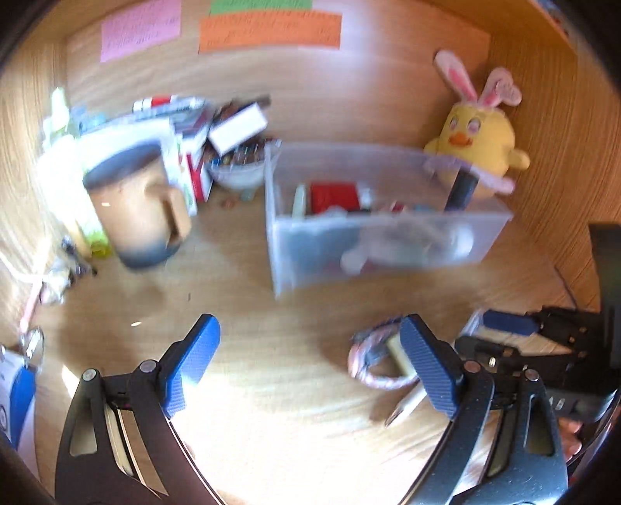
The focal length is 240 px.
Prompt: How far back is the surface at x=224, y=92 relative to the surface at x=432, y=317, as seen by the camera, in centimetres? A rough figure will do.
Response: 9 centimeters

Prompt: Depth comparison between the surface at x=262, y=383 and the surface at x=307, y=161: which is farther?
Response: the surface at x=307, y=161

Prompt: How far apart are the surface at x=154, y=215 and the surface at x=350, y=93 in real space, point to point, in centimetres? A rough figure will do.
Response: 33 centimeters

